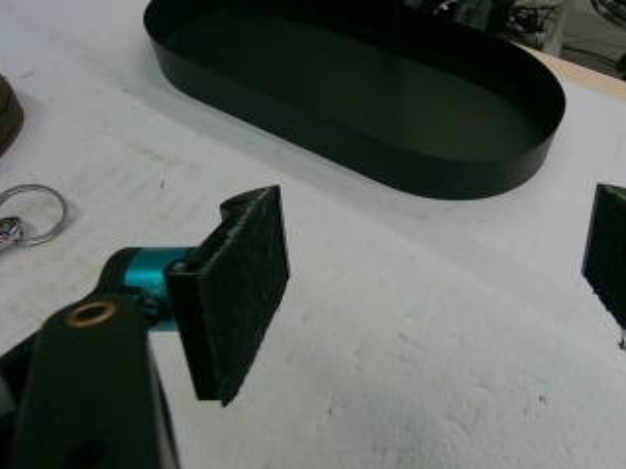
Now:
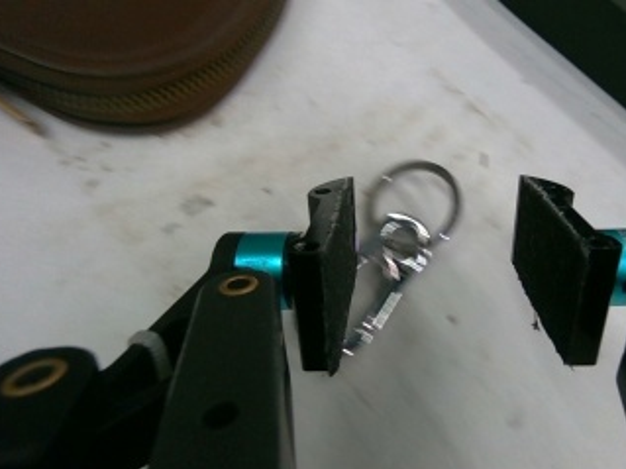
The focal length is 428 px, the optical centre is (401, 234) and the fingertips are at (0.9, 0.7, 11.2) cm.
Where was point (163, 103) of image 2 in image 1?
out of view
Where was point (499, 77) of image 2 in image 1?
[179, 136]
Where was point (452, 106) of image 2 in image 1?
[142, 159]
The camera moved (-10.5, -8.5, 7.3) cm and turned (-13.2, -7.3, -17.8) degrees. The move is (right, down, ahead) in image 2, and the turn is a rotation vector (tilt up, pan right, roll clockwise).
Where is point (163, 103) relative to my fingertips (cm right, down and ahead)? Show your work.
Same point in image 1: out of view, so can't triangulate
Depth by eye ≈ 12.4 cm
Right of the camera = (x − centre x) × depth ÷ focal length = (163 − 401) × 12.4 ÷ 428 = -6.9 cm
Down from the camera = (y − centre y) × depth ÷ focal length = (103 − 234) × 12.4 ÷ 428 = -3.8 cm
From the fingertips = (right, down, depth) − fingertips = (-6.9, -3.8, 12.4) − (0.9, 0.7, 11.2) = (-7.8, -4.5, 1.2) cm
If I closed now, would that point be between the fingertips? no
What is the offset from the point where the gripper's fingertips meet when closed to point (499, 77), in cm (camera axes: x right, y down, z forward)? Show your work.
Same point in image 1: (179, 136)
Lens distortion: small
Corrected for the turn = (179, 136) rotated by (13.2, 7.3, 17.8) degrees = (282, -26)
Shift in x = 282 − 499 = -217 px
Pixels from centre = 282 − 401 = -119 px
Depth = (focal length × move right − pixels from centre × move ahead) ÷ shift = (428 × (-10.5) − (-119) × 7.3) ÷ (-217) = (-4494 − (-868.7)) ÷ (-217) = -3625.3 ÷ (-217) = 16.7 cm
Right of the camera = (x − centre x) × depth ÷ focal length = (499 − 401) × 16.7 ÷ 428 = 3.8 cm
Down from the camera = (y − centre y) × depth ÷ focal length = (77 − 234) × 16.7 ÷ 428 = -6.1 cm
From the fingertips = (right, down, depth) − fingertips = (3.8, -6.1, 16.7) − (0.9, 0.7, 11.2) = (2.9, -6.8, 5.5) cm
If I closed now, would that point be between the fingertips? no
